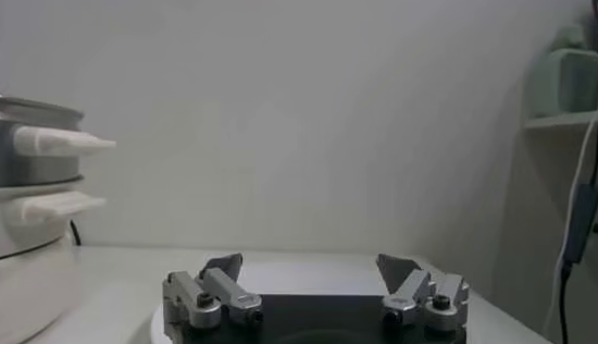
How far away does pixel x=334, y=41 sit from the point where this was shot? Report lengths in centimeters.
66.1 cm
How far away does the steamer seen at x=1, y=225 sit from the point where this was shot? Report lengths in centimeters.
28.4 cm
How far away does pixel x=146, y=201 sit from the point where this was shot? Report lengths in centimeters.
64.4 cm
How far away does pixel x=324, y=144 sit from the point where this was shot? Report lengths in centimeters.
67.2 cm
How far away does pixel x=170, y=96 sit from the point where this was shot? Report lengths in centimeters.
63.8 cm
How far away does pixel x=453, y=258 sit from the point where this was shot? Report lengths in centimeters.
71.9 cm
